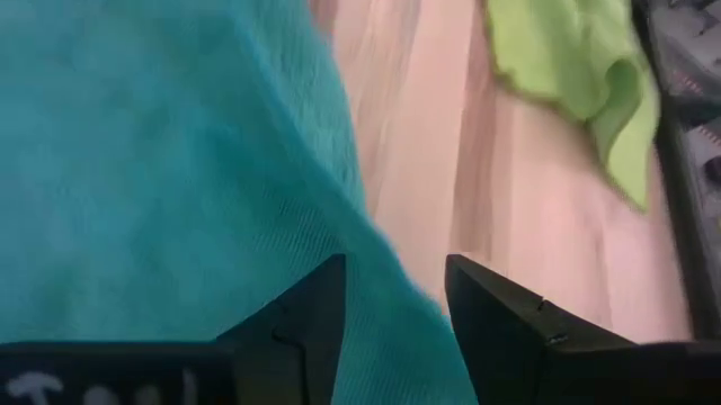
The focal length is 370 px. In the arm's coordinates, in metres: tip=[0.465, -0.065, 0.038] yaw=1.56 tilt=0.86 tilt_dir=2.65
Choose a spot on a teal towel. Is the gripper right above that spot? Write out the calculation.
Teal towel: at (181, 197)
Where the gripper would land: (329, 289)
Offset right in the image ~ -0.061 m
Offset up in the image ~ 0.029 m
Image right, in the arm's axes = (cos(yaw), sin(yaw)) = (cos(1.56), sin(1.56)) = (0.011, 1.000)
Image up, in the arm's axes = (-sin(yaw), cos(yaw)) = (-1.000, 0.011)
Move = offset right * image right + offset up * image up = -0.061 * (0.011, 1.000) + 0.029 * (-1.000, 0.011) = (-0.030, -0.061) m
Target = tip + move = (0.465, -0.065) + (-0.030, -0.061) = (0.435, -0.126) m
Length of the move = sqrt((-0.030)**2 + (-0.061)**2) = 0.068 m
Lined up (within 0.02 m)? 0.068 >= 0.02, so no
